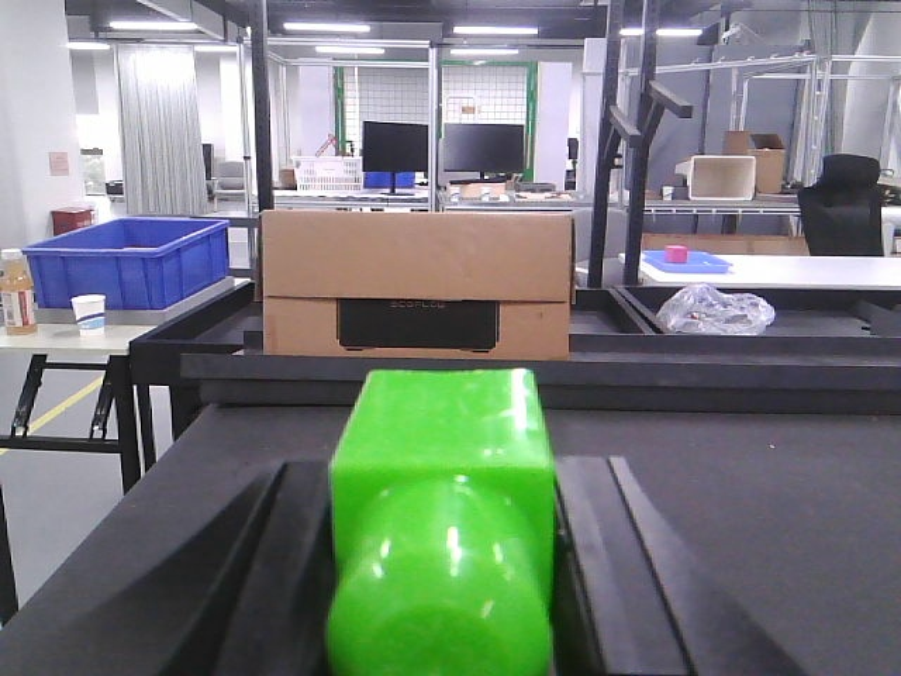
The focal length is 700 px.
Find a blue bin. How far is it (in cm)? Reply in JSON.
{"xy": [127, 261], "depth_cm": 151.5}
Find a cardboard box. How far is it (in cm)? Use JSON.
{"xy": [416, 280], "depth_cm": 100.2}
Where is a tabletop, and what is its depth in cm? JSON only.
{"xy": [118, 337], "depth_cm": 145.9}
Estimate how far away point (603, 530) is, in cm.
8.8
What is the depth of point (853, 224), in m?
2.720
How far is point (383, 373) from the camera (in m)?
0.113
